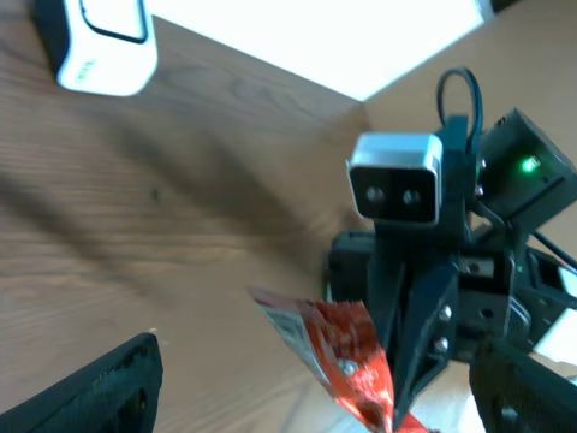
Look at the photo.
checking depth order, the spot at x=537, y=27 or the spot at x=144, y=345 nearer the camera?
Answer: Should be the spot at x=144, y=345.
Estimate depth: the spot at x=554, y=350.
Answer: Roughly 26.6 cm.
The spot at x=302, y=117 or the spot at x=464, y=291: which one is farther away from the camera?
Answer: I'd go with the spot at x=302, y=117.
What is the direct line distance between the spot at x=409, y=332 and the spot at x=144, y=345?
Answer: It's about 12.6 cm.
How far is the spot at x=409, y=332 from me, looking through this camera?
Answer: Looks like 17.6 cm.
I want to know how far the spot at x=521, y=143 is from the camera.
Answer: 23.2 cm, roughly.
